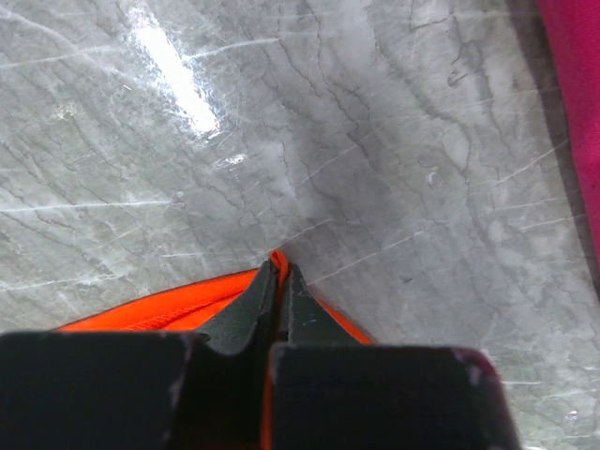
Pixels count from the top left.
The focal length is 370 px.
Operator: How far away does the point at (459, 198) sit from the point where this was shot?
Robot: 135 millimeters.
Operator: Does the camera see the point at (64, 283) at a greater distance than the point at (87, 97)? (Y/N)
Robot: Y.
Operator: Seen from the camera, which is farther off, the point at (126, 95) or the point at (516, 291)?
Robot: The point at (516, 291).
